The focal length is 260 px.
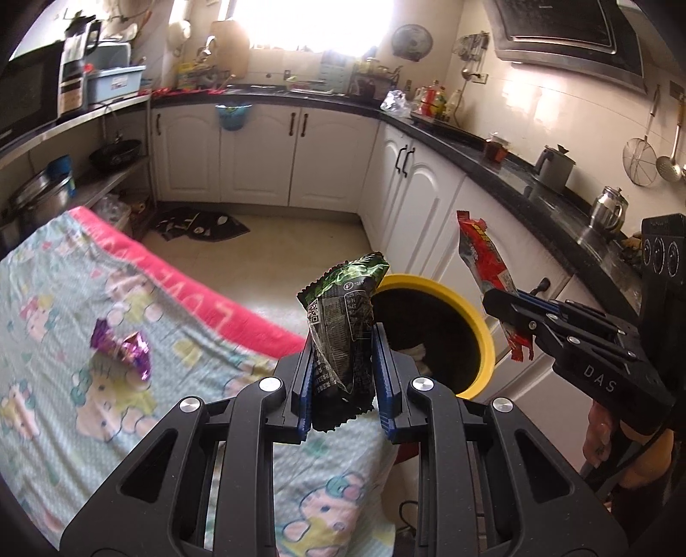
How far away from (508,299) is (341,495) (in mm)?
207

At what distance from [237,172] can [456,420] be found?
4.917 feet

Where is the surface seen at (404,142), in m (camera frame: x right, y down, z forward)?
(0.249, -0.529, 0.956)

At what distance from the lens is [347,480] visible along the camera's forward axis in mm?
181

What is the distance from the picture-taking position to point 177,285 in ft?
1.024

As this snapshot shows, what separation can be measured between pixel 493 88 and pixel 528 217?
1.263m

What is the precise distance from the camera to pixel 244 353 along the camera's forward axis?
26.3cm

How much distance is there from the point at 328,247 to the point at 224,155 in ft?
2.515

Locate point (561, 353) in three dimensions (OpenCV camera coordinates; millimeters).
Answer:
(108, 40, 93)

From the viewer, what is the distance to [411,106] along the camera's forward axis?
121.4 centimetres

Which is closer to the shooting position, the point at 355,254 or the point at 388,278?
the point at 388,278

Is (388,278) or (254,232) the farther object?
(254,232)

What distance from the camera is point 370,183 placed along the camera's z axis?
1362mm

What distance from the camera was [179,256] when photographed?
44.47 inches

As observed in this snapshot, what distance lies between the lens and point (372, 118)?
3.926 ft

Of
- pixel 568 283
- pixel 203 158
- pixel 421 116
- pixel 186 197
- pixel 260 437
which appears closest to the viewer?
pixel 260 437

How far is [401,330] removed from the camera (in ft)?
1.839

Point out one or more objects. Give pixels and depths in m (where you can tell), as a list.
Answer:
- cloth-covered table (56, 274)
- white cabinets (257, 154): 1.247 m
- dark green snack packet (343, 317): 0.102 m
- purple foil wrapper (122, 349): 0.196 m
